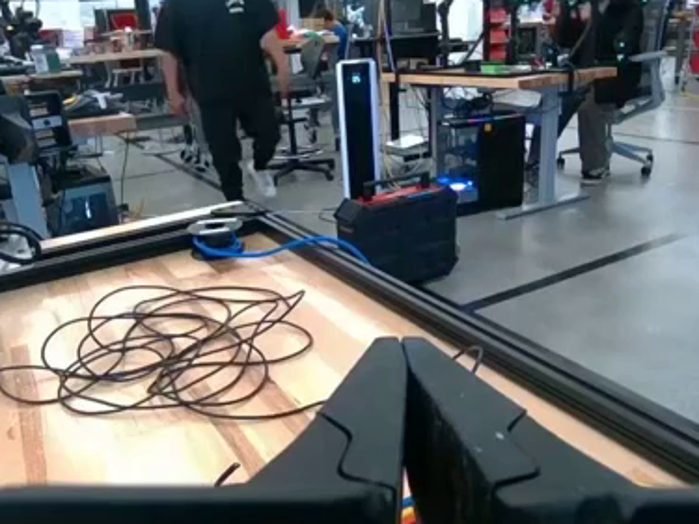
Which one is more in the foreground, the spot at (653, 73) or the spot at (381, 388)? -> spot at (381, 388)
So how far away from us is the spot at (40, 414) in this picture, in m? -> 0.44
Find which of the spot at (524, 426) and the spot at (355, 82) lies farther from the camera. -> spot at (355, 82)
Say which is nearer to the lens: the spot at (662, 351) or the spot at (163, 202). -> spot at (662, 351)
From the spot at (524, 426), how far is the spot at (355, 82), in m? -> 2.48
